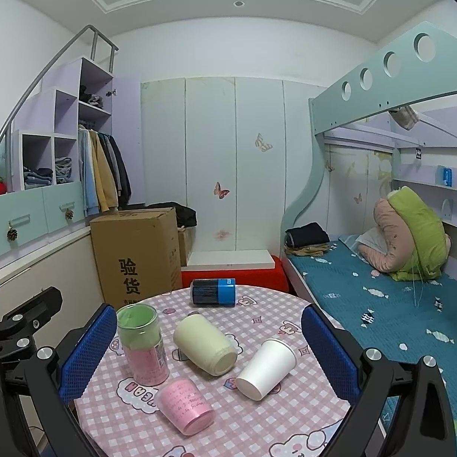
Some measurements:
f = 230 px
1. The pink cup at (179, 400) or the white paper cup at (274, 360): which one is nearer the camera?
the pink cup
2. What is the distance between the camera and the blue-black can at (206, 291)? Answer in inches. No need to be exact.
about 22 inches
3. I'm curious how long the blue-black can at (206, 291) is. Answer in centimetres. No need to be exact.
about 11 centimetres
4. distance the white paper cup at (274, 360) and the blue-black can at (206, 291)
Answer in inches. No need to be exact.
about 11 inches
